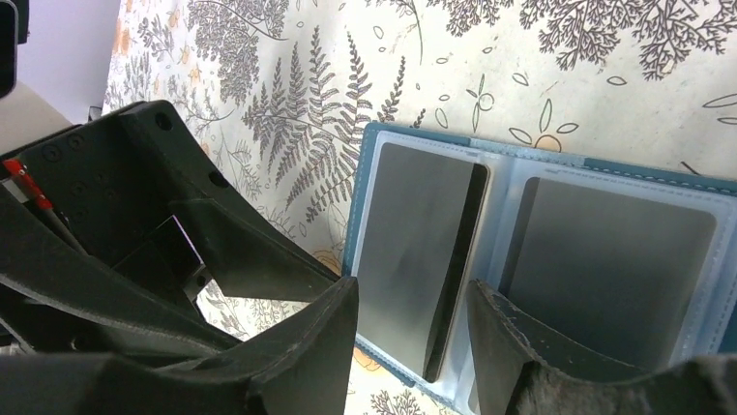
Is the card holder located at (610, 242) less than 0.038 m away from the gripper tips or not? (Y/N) N
